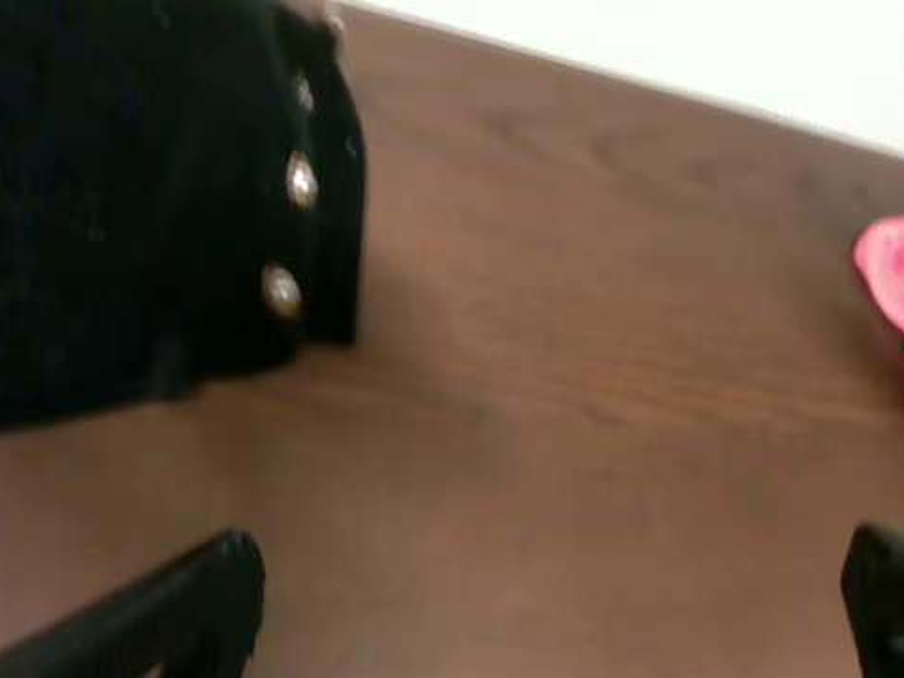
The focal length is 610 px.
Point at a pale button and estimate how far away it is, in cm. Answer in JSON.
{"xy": [300, 176], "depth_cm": 32.2}
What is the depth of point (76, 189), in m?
0.28
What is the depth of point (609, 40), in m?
0.55
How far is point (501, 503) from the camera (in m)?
0.36
